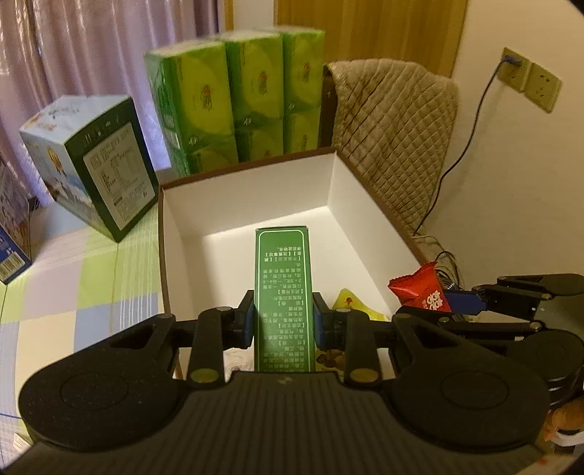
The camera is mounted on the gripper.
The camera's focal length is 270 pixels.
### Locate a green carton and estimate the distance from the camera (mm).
283,289, 132 mm

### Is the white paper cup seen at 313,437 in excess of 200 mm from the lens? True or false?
not in the image

